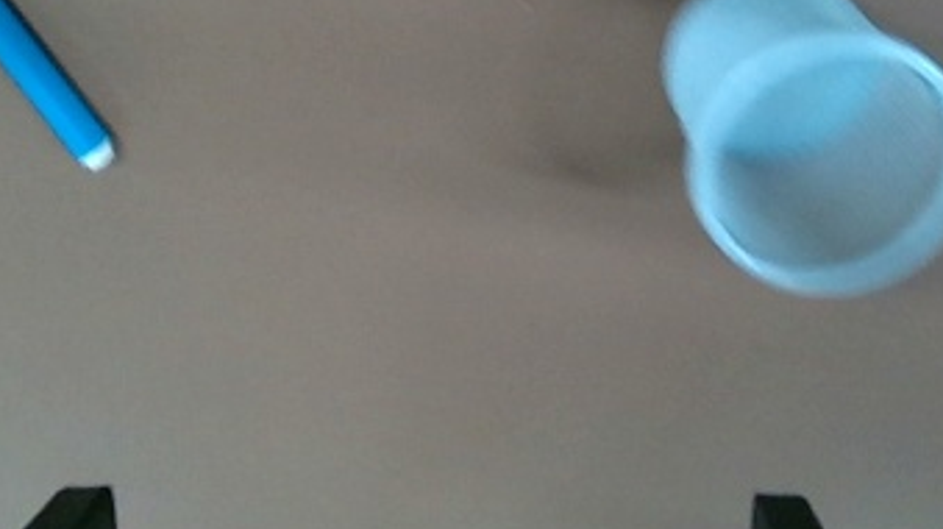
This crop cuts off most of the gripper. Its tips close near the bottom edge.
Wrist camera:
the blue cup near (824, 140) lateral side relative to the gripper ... Right
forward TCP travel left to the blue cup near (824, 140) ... 27.6 centimeters
